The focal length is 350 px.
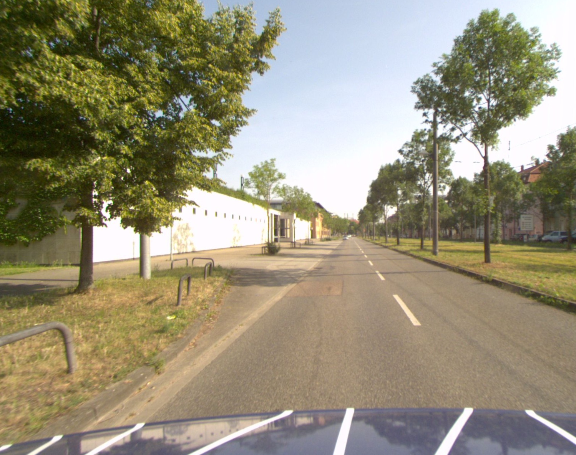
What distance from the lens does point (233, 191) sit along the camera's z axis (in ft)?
134

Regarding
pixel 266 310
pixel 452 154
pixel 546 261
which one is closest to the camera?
pixel 266 310

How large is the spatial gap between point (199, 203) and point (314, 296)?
77.1 feet

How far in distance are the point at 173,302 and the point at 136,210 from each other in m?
2.22

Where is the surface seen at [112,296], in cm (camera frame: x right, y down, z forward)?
(-421, 175, 968)

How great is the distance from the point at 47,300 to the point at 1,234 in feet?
40.2

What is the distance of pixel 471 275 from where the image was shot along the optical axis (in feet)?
35.9

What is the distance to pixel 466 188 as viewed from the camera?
4668 centimetres

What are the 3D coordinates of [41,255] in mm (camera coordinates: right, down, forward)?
(-11277, 1378, 19005)

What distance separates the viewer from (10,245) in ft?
63.0

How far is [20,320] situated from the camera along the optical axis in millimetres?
7499

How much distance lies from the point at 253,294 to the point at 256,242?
3855cm

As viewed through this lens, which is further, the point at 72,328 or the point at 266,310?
the point at 266,310

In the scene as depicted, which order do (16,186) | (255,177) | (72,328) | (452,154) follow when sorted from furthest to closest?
(255,177)
(452,154)
(16,186)
(72,328)

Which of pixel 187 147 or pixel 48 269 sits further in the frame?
pixel 48 269

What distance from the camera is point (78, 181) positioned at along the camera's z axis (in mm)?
7578

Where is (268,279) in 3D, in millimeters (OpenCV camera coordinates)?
(-580, 1973, 13604)

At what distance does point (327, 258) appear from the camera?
81.1ft

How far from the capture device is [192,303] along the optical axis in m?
8.21

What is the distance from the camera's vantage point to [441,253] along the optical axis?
21034 millimetres

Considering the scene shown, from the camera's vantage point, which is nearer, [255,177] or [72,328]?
[72,328]

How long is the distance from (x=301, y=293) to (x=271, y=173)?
58.1 feet

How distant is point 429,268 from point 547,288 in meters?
7.41
